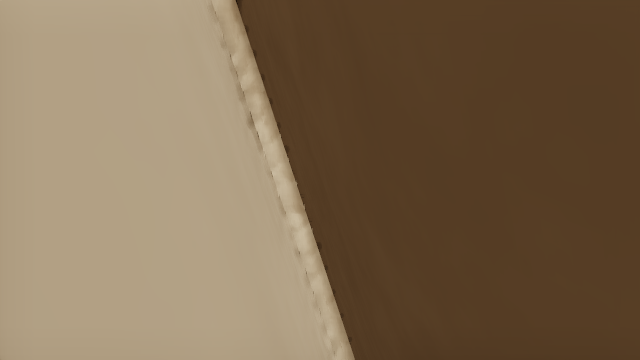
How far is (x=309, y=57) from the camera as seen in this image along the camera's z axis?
576 millimetres

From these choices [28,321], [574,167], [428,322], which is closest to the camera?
[28,321]

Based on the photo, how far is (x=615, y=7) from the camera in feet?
0.359

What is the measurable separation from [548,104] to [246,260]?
0.128 meters

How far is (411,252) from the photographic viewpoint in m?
0.397

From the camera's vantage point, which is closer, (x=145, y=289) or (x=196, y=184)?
(x=145, y=289)

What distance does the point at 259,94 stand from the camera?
2128mm

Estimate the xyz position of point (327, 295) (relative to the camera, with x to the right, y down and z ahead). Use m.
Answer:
(0.049, 0.762, 2.520)

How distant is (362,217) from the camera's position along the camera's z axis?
1.959 ft

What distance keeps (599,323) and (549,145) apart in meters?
0.078

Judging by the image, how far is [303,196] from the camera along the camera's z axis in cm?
203.7

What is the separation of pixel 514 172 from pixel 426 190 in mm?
118

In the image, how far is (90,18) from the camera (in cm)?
4.0

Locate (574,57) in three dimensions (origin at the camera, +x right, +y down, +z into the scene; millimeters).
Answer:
(85, -41, 128)

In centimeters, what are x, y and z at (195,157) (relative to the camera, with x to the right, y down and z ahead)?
(-2.3, -0.4, 7.1)

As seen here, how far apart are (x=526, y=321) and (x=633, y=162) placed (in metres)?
0.131

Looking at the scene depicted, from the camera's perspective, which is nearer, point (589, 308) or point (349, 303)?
point (589, 308)

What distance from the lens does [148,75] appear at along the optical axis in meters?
0.056

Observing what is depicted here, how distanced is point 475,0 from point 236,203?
0.138 metres

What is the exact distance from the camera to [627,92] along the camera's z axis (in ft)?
0.375

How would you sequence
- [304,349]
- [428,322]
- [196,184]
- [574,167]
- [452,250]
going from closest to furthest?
[196,184]
[574,167]
[304,349]
[452,250]
[428,322]

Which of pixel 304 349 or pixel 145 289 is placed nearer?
pixel 145 289

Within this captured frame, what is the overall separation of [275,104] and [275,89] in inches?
11.56
